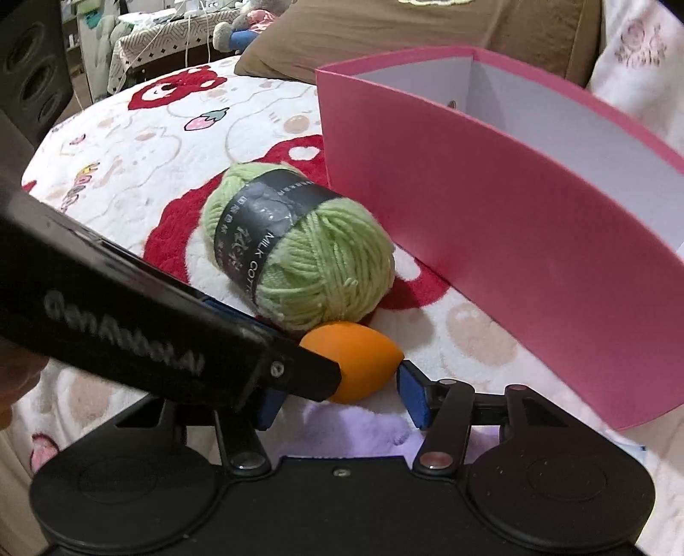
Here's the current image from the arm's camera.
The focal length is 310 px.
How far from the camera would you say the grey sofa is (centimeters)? No grey sofa visible.
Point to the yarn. (317, 264)
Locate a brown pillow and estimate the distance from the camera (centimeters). (427, 39), 28.1 cm
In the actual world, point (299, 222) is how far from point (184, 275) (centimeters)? 10.7 cm.
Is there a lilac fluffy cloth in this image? Yes.
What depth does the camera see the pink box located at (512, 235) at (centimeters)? 13.2 cm.
